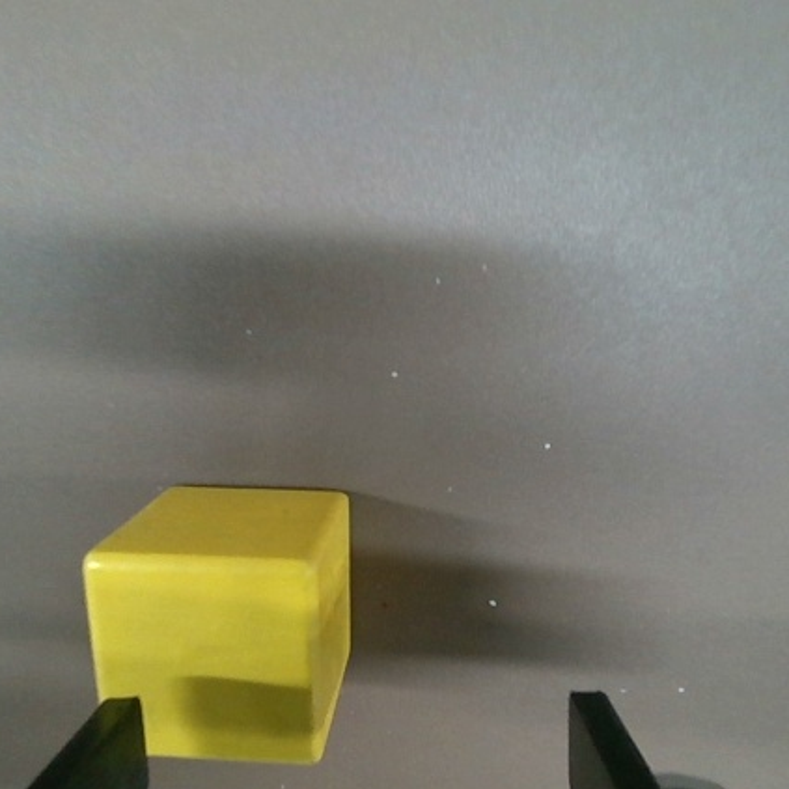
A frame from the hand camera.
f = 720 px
[request] Tell me the sideways offset of the block at column 217, row 592 relative to the end effector.
[reply] left: 29 mm
[request] Should the arm shift up or down, in the image from its camera, to be aimed at the block at column 217, row 592?
[reply] up
